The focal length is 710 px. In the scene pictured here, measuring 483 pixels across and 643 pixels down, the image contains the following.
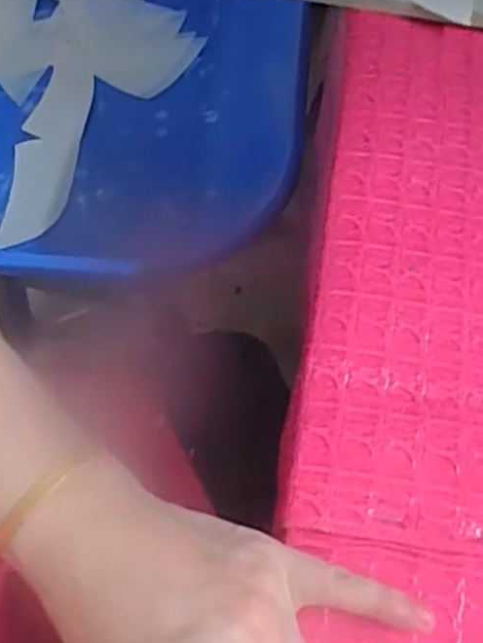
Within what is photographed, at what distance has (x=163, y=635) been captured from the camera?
0.220 meters

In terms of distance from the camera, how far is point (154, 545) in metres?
0.241

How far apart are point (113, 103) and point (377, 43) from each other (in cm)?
47.3

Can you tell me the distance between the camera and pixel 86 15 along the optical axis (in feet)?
2.759

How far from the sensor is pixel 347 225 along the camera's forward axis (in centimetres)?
33.1

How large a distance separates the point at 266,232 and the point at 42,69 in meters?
0.440

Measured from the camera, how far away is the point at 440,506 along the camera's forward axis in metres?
0.276

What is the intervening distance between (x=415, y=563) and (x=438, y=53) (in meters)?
0.263

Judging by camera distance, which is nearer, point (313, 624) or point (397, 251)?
point (313, 624)

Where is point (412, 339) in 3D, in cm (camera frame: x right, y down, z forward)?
(7.4, 0.8, 30.5)

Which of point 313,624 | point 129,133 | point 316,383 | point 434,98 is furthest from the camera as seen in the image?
point 129,133

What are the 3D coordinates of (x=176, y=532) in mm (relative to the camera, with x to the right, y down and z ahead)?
(-21, 71, 248)

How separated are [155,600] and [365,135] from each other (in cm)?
23.5

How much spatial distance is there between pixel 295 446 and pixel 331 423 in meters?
0.017

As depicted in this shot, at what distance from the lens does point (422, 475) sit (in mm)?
280

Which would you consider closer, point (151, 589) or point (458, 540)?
point (151, 589)

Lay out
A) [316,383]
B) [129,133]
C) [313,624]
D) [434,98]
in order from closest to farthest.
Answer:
[313,624] → [316,383] → [434,98] → [129,133]

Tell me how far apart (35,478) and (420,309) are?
0.170 metres

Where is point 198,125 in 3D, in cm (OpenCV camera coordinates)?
(-4.6, -21.0, 75.2)

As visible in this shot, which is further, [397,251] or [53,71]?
[53,71]

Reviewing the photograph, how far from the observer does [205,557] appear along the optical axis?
0.240 meters

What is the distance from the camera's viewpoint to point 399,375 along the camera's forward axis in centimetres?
29.9

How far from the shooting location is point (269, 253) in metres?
1.156
